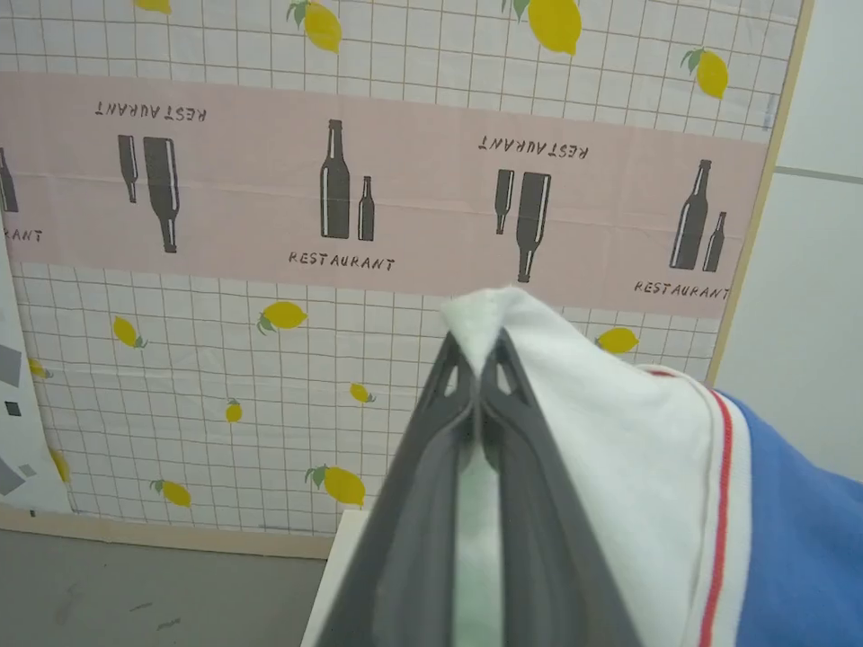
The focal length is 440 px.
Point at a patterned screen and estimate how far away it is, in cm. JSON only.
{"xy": [371, 216], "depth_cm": 70.4}
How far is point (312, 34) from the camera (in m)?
0.62
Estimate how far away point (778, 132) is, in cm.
69.6
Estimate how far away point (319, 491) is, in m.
0.87
